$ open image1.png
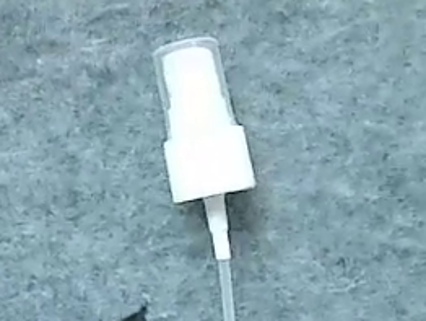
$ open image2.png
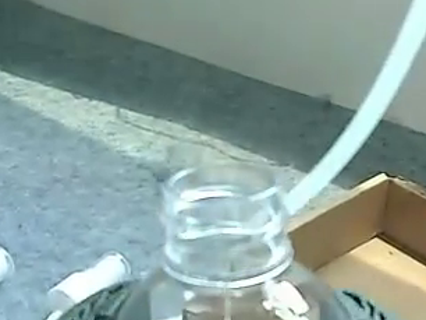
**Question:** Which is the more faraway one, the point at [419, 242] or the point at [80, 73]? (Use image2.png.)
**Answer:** The point at [80, 73]

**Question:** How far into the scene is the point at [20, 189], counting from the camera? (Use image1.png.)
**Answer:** Roughly 218 mm

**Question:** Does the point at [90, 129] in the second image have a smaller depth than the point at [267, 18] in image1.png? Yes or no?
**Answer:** No

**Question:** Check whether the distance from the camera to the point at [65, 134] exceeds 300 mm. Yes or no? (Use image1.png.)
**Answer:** No

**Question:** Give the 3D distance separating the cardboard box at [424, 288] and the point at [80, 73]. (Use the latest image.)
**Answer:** Roughly 362 mm

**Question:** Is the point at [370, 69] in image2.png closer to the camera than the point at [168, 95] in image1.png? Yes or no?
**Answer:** No

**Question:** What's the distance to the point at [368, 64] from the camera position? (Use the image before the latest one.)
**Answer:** Roughly 199 mm

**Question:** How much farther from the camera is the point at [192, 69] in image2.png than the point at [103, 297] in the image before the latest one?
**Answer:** 371 mm

